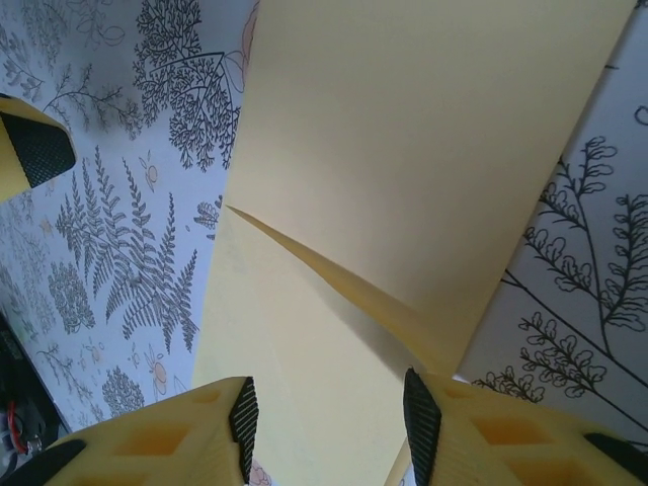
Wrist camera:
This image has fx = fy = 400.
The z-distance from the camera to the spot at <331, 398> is 130 millimeters.
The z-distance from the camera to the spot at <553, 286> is 85 millimeters.
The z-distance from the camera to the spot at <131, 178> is 190 millimeters.
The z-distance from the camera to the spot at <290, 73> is 121 millimeters.
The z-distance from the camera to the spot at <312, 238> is 125 millimeters.
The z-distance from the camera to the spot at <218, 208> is 152 millimeters.
